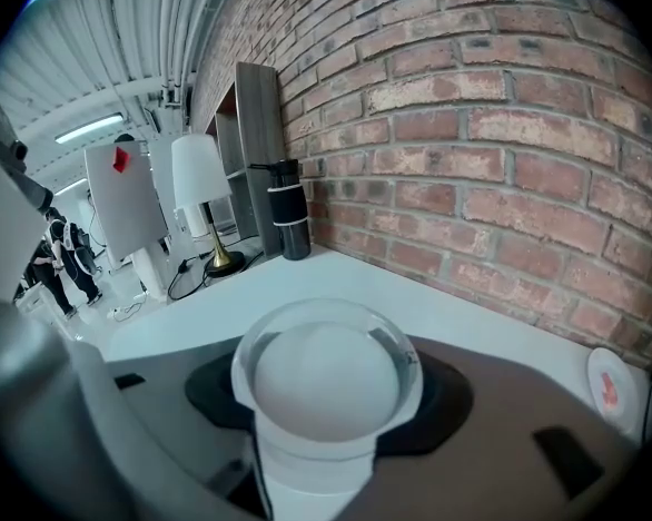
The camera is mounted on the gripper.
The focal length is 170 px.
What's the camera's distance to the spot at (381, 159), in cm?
27.5 cm

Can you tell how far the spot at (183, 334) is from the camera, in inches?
9.3 in

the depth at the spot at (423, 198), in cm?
25.1 cm

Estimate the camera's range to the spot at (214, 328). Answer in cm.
25.3 cm

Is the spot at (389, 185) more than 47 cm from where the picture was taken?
No

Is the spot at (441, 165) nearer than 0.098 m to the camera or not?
No

